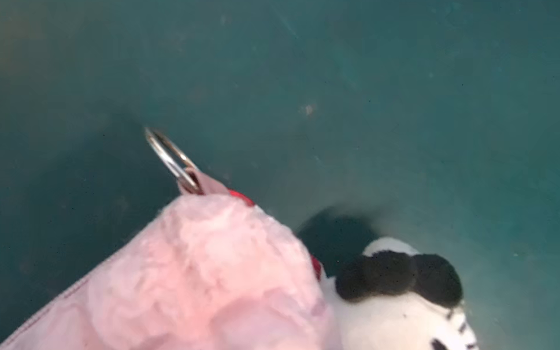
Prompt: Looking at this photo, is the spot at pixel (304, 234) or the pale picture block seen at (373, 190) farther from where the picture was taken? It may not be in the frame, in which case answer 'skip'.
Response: skip

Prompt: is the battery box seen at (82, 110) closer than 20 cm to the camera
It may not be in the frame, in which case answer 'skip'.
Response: skip

Prompt: decoration visible?
Response: yes

